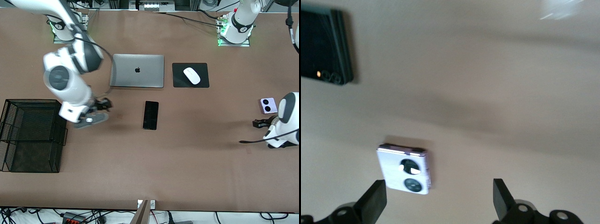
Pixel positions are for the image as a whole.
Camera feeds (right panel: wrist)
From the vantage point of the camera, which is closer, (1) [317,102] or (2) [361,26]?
(2) [361,26]

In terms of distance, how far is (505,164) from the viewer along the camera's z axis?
0.245 m

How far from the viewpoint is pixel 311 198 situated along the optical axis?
0.416 m

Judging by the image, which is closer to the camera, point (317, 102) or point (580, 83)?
point (580, 83)

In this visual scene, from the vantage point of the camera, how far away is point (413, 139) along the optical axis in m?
0.260

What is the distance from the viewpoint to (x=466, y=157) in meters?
0.254

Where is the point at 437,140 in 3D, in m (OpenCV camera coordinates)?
(-0.020, 0.036, 0.250)

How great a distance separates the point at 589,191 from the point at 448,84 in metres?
0.233

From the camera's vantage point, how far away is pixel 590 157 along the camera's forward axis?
8.34 inches

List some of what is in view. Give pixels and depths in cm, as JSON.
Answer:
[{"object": "black flip", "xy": [324, 46], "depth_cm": 20.1}]

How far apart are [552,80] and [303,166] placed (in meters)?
0.454

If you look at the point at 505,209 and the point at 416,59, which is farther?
the point at 416,59

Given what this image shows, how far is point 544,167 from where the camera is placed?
9.18 inches

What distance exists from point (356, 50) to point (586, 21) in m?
0.230

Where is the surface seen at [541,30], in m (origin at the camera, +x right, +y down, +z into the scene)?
(0.079, -0.074, 0.159)

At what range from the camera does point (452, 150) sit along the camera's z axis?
0.253 m

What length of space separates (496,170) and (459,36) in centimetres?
18.2

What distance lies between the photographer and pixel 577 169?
8.81 inches
